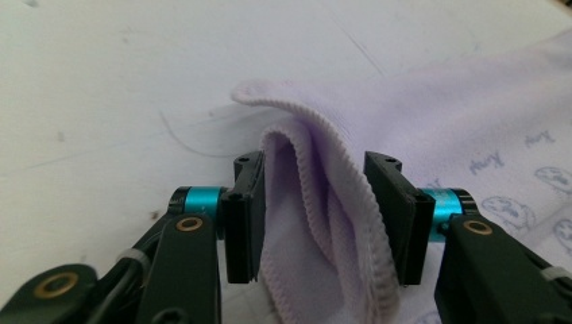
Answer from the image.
depth from camera for the spot at pixel (167, 181)
[centimetres] A rough figure will do. 13 cm
depth from camera for the spot at pixel (184, 203)
[centimetres] A rough figure will do. 8 cm
depth from camera for the spot at pixel (375, 293)
[centimetres] A rough figure will do. 8 cm
depth from camera for the spot at pixel (441, 92)
[centimetres] A rough figure will do. 18 cm
depth from camera for the spot at pixel (447, 178)
[centimetres] A rough figure will do. 15 cm
depth from camera for the spot at pixel (346, 227)
[centimetres] A rough figure will do. 9 cm
How far do you reckon the spot at pixel (441, 92) is from the spot at pixel (375, 293)? [centimetres] A rough figure will do. 15 cm
is the camera less than 33 cm away from the spot at pixel (381, 97)
Reply YES or NO. YES
